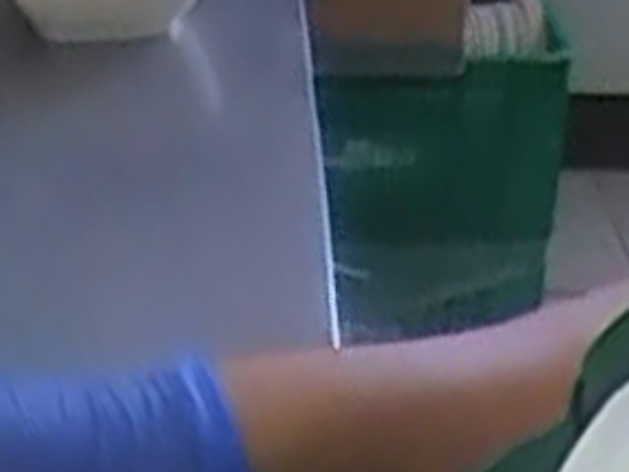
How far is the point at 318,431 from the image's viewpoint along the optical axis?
1.261 ft

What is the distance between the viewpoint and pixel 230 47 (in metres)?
1.02

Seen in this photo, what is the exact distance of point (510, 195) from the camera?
2.11m

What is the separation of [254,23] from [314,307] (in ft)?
0.75

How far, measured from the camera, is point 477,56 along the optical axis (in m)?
2.21

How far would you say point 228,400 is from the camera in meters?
0.37

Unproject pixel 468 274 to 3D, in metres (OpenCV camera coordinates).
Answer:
(0.200, 0.050, 2.194)

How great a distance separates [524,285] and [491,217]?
0.598ft

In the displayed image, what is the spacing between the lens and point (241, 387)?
14.64 inches

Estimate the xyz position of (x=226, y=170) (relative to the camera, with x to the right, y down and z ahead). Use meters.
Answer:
(-0.056, -0.041, 1.051)

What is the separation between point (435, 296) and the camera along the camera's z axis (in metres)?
2.14

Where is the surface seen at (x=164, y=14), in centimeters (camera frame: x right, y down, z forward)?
(-8.5, -12.6, 93.8)

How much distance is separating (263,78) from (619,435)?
2.632 ft

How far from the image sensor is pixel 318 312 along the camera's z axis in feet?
3.89

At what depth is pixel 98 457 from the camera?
1.156ft

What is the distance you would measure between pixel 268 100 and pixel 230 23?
0.236 ft

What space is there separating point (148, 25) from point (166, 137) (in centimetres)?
7.6
